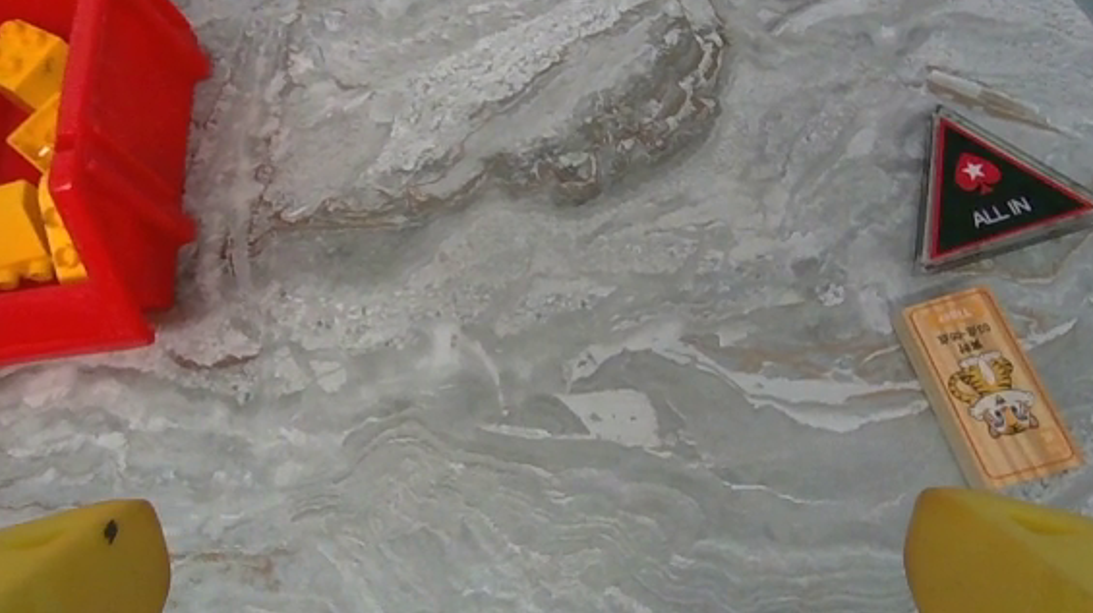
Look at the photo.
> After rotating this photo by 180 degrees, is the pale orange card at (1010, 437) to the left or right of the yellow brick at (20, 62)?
Left.
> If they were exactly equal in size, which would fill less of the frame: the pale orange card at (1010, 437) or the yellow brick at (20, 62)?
The yellow brick.
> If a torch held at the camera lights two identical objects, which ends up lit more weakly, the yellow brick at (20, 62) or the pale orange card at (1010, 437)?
The yellow brick.
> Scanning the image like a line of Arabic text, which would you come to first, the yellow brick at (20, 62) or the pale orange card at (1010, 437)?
The pale orange card.
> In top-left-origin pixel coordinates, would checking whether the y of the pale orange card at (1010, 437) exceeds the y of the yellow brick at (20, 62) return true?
Yes.
